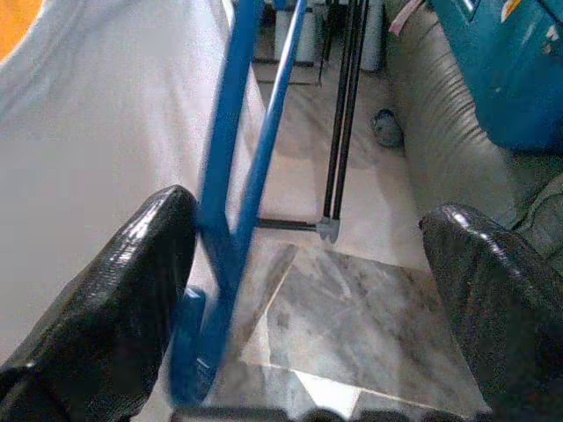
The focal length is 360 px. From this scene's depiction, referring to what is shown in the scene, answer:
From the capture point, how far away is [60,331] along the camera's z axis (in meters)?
0.056

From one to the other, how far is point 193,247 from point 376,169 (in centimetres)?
103.0

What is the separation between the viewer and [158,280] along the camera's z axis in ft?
0.235

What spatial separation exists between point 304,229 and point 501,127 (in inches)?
20.35

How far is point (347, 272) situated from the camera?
869mm

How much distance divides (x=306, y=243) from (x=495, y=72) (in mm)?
555

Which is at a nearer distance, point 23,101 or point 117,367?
point 117,367

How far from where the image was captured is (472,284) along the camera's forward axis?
3.06 inches

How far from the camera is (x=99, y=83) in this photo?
22.8 centimetres

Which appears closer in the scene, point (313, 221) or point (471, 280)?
point (471, 280)

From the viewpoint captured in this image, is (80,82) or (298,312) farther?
(298,312)

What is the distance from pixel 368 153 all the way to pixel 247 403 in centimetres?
76.5

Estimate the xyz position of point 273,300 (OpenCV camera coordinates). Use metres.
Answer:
(-0.019, 0.212, 0.829)

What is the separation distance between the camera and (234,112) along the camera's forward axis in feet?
0.292

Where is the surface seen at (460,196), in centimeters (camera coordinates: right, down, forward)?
(30.1, -2.1, 60.0)

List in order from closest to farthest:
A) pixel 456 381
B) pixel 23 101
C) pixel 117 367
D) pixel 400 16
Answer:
pixel 117 367, pixel 23 101, pixel 456 381, pixel 400 16

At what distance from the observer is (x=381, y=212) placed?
97.3 cm

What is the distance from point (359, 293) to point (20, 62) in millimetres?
776

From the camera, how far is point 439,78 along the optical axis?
0.725 m

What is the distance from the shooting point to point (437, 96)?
2.382ft

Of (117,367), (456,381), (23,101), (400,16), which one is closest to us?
(117,367)

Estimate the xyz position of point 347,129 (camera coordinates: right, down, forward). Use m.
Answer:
(0.137, -0.165, 0.746)
